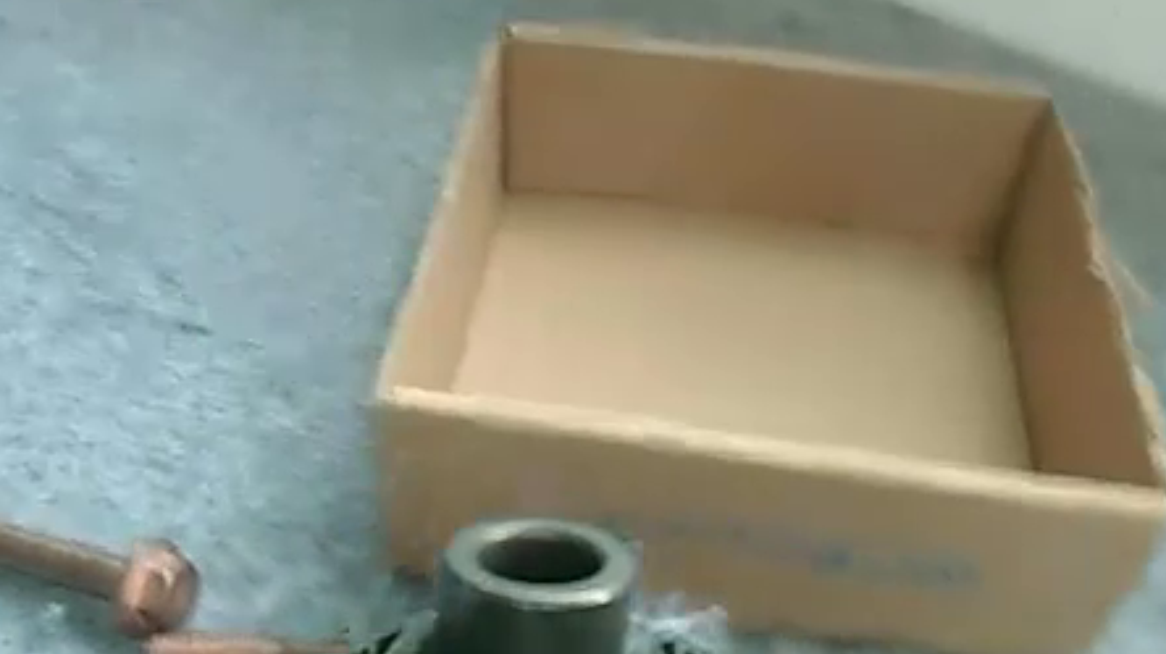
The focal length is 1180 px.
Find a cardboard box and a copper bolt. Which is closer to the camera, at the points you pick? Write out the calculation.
Cardboard box: at (773, 316), depth: about 33.2 cm
Copper bolt: at (153, 581), depth: about 24.5 cm
Depths: 24.5 < 33.2
Answer: copper bolt
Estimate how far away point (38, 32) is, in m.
0.419
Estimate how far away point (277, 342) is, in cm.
31.9
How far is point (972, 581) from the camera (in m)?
0.239
